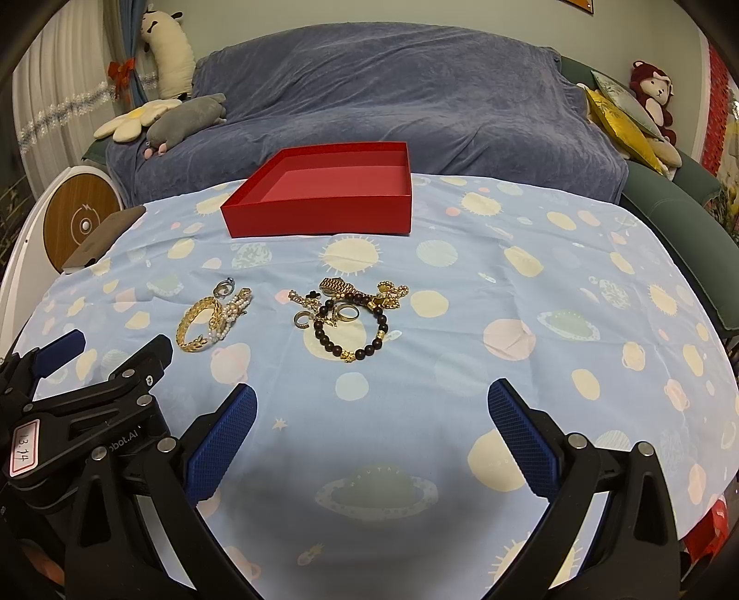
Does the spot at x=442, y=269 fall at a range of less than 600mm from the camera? Yes.
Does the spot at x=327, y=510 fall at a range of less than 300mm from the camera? Yes.
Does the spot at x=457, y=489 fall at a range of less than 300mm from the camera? Yes.
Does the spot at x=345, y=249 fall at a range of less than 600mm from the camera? Yes.
